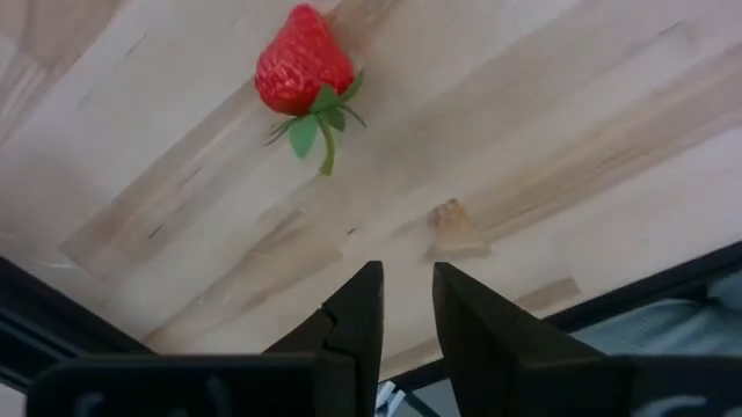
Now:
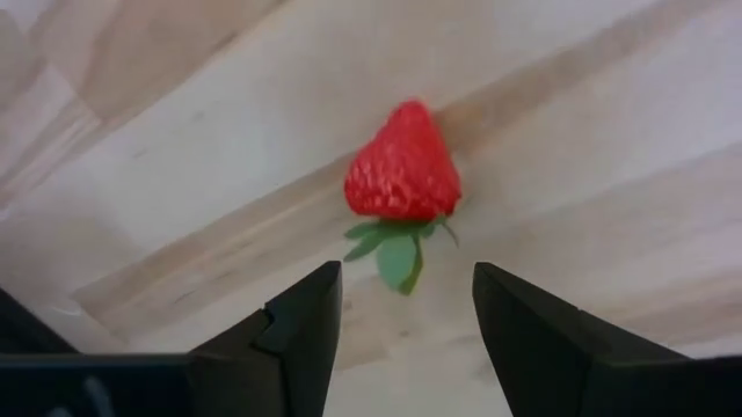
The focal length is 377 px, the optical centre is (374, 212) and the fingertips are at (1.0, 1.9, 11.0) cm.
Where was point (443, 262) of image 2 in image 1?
[367, 153]
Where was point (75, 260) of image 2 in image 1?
[55, 212]
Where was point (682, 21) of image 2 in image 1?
out of view
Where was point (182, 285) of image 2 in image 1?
[152, 220]
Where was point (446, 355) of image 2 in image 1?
[393, 245]
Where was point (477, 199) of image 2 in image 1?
[380, 92]
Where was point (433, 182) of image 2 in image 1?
[320, 64]
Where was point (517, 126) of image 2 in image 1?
[397, 16]
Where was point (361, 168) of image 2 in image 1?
[263, 64]
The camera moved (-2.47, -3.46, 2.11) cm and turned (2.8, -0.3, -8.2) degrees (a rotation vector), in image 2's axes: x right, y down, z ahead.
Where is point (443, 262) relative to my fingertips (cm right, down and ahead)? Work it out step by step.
In image 1: (367, 153)
Lens distortion: small
Without the rotation = (367, 153) rotated by (-2.8, 0.3, 8.2) degrees = (376, 171)
Shift in y = 171 − 262 = -91 px
Pixels from centre = 171 − 212 = -41 px
Depth = (focal length × move down − pixels from centre × move ahead) ÷ shift = (377 × (-3.46) − (-41) × 2.11) ÷ (-91) = (-1304.42 − (-86.51)) ÷ (-91) = -1217.91 ÷ (-91) = 13.4 cm
Right of the camera = (x − centre x) × depth ÷ focal length = (443 − 374) × 13.4 ÷ 377 = 2.5 cm
Down from the camera = (y − centre y) × depth ÷ focal length = (262 − 212) × 13.4 ÷ 377 = 1.8 cm
From the fingertips = (right, down, depth) − fingertips = (2.5, 1.8, 13.4) − (1.0, 1.9, 11.0) = (1.5, -0.1, 2.4) cm
Between the fingers? no
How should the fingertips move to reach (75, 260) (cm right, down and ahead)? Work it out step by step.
In image 1: (55, 212)
Lens distortion: small
Without the rotation = (55, 212) rotated by (-2.8, 0.3, 8.2) degrees = (61, 185)
Shift in y = 185 − 260 = -75 px
Pixels from centre = 185 − 212 = -27 px
Depth = (focal length × move down − pixels from centre × move ahead) ÷ shift = (377 × (-3.46) − (-27) × 2.11) ÷ (-75) = (-1304.42 − (-56.97)) ÷ (-75) = -1247.45 ÷ (-75) = 16.6 cm
Right of the camera ≈ -13.4 cm
Down from the camera ≈ 2.1 cm
From the fingertips = (right, down, depth) − fingertips = (-13.4, 2.1, 16.6) − (1.0, 1.9, 11.0) = (-14.4, 0.2, 5.6) cm
Between the fingers? no
